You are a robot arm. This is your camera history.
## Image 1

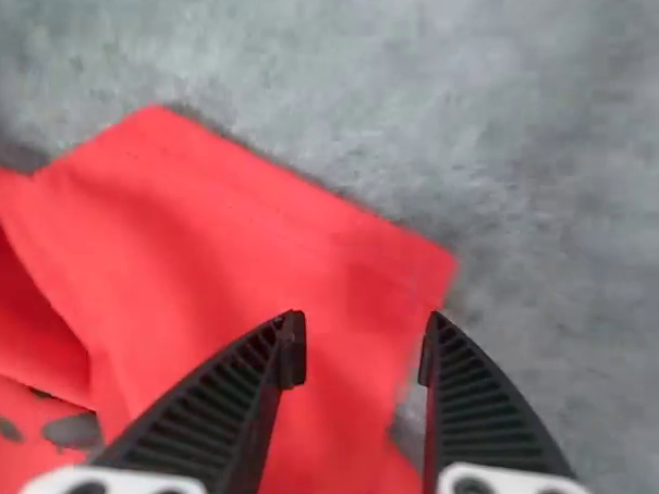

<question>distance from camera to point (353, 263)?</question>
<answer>163 millimetres.</answer>
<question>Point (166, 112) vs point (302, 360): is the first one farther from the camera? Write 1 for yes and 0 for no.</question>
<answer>1</answer>
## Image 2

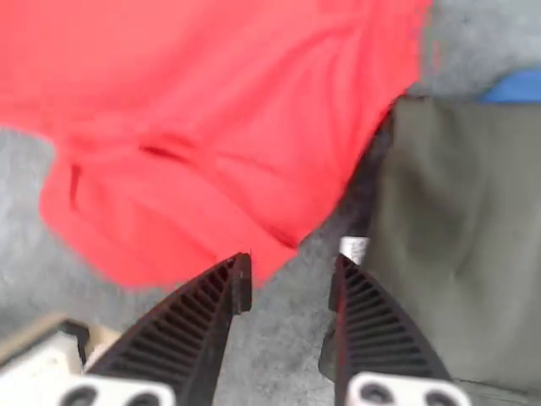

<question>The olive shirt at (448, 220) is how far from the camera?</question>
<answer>179 millimetres.</answer>
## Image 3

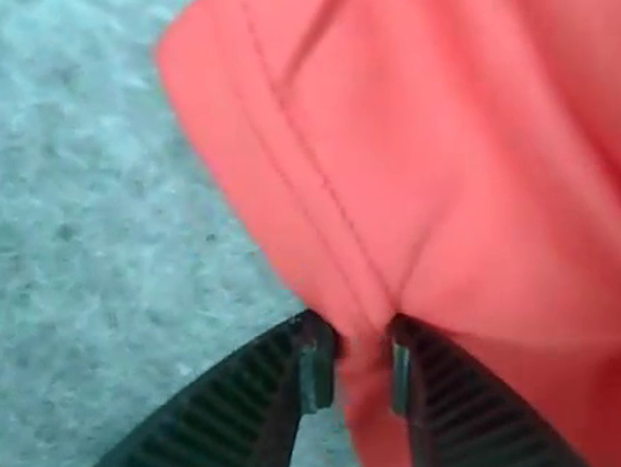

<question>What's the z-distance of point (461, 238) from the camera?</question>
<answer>125 millimetres.</answer>
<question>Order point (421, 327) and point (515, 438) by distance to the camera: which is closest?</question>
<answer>Point (515, 438).</answer>
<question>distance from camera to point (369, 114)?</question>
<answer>120 millimetres.</answer>
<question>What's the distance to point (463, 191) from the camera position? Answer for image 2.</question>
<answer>175 millimetres.</answer>
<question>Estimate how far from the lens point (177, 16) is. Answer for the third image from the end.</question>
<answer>151 millimetres.</answer>
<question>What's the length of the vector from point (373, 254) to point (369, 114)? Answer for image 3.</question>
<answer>27 millimetres.</answer>
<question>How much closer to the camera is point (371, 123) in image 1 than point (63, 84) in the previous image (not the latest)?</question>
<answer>27 millimetres.</answer>
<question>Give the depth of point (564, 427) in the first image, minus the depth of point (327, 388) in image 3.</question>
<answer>43 millimetres.</answer>
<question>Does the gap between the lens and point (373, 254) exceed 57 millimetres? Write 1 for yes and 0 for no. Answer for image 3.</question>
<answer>1</answer>
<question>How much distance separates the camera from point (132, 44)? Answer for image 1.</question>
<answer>153 millimetres.</answer>
